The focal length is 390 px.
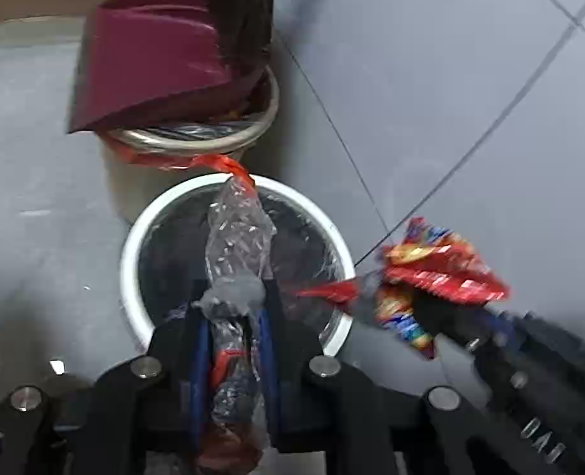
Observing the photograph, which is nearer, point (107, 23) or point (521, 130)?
point (521, 130)

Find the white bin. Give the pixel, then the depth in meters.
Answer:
(138,231), 0.371 meters

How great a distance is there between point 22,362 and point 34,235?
0.223 metres

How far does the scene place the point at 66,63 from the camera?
75.6 cm

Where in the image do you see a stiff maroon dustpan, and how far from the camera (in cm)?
(163, 65), 43.8 cm

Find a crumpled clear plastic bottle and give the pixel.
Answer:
(237, 244)

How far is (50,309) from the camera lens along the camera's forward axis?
0.526 metres

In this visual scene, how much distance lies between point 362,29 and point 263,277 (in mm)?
385

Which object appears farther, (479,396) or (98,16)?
(98,16)

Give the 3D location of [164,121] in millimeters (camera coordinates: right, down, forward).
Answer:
(-144, -130, 414)

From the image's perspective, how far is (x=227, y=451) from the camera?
0.091 m

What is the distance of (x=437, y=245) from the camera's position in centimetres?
17.7

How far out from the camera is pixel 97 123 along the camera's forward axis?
0.374 metres

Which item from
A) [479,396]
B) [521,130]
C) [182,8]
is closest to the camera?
[521,130]

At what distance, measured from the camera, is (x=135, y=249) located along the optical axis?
360mm

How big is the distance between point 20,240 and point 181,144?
1.243ft

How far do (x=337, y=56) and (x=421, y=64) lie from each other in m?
0.145

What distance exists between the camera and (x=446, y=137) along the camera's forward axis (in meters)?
0.338

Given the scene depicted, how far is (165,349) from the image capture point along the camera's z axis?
88 millimetres

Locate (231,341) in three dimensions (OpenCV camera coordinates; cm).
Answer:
(-1.6, 2.9, 10.6)
